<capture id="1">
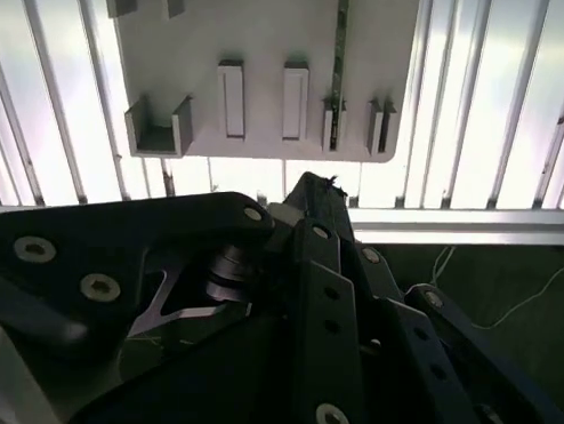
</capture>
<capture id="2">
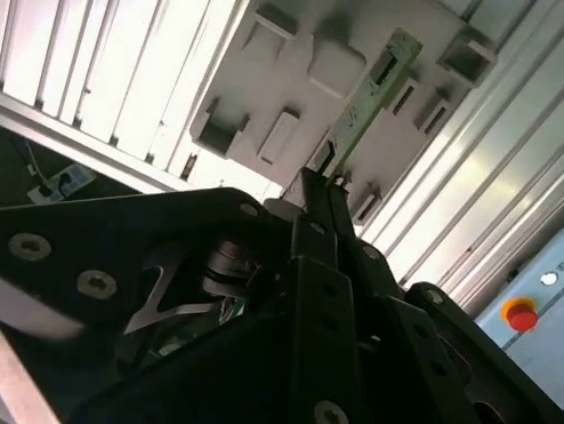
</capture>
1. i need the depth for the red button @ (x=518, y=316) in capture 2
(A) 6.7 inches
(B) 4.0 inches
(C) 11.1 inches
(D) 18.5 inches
(D) 18.5 inches
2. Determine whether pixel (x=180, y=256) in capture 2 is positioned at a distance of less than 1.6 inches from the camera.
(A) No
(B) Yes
(A) No
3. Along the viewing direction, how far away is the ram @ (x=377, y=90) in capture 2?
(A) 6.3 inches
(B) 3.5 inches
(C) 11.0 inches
(A) 6.3 inches
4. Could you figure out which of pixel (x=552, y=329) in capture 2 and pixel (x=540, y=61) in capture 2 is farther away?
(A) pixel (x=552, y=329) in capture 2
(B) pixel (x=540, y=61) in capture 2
(A) pixel (x=552, y=329) in capture 2
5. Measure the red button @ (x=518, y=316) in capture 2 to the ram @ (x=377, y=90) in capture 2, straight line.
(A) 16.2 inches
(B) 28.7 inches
(A) 16.2 inches
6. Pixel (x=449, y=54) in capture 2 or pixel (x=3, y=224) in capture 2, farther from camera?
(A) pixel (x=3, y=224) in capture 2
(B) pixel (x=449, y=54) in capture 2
(B) pixel (x=449, y=54) in capture 2
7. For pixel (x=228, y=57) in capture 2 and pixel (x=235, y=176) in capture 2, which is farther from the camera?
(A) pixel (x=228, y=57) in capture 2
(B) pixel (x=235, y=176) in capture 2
(B) pixel (x=235, y=176) in capture 2
